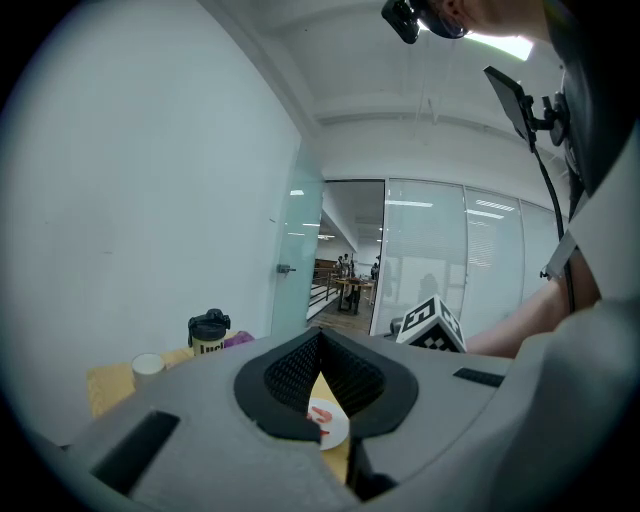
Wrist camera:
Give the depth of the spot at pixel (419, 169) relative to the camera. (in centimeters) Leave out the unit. 167
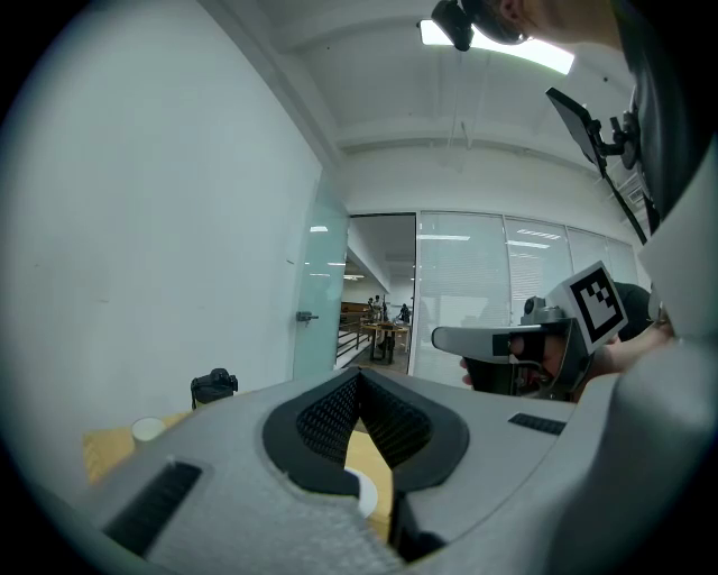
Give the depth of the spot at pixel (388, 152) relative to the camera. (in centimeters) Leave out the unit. 211
